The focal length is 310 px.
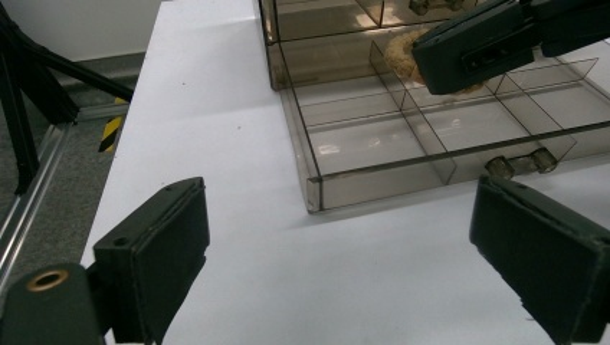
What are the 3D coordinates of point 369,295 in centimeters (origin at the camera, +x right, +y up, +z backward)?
(2.9, -5.5, -14.0)

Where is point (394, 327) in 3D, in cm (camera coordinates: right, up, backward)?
(3.8, -6.5, -13.1)

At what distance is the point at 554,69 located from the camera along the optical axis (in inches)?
8.78

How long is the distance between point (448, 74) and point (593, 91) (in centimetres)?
17.9

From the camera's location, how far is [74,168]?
1.067m

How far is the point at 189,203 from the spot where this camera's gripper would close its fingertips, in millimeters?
53

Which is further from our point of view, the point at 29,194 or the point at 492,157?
the point at 29,194

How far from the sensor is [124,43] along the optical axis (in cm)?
130.9

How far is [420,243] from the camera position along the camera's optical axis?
0.507ft

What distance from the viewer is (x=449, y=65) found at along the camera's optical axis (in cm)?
12.7

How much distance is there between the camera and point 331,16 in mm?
205

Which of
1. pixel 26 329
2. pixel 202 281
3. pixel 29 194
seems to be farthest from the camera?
pixel 29 194

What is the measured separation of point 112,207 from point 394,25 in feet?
0.707

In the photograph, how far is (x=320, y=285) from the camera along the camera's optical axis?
143 mm

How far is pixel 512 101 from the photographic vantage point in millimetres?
208

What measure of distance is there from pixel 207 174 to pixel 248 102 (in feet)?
0.230

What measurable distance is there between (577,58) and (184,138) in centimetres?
31.0

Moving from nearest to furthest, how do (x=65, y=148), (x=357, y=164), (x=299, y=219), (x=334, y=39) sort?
1. (x=299, y=219)
2. (x=357, y=164)
3. (x=334, y=39)
4. (x=65, y=148)

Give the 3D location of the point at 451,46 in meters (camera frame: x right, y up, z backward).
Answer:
(0.058, 0.050, -0.123)

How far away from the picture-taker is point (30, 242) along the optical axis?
0.888m

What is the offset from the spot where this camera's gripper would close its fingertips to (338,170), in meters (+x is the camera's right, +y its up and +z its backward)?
(0.010, 0.009, -0.073)

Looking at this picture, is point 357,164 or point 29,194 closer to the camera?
point 357,164

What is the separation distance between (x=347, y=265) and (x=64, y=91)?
4.687 feet

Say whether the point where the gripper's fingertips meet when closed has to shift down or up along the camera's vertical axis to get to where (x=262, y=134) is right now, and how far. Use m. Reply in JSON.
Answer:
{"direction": "up", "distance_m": 0.033}

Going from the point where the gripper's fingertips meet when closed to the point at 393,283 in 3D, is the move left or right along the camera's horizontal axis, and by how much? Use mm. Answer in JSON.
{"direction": "right", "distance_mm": 31}

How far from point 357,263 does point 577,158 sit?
0.501ft
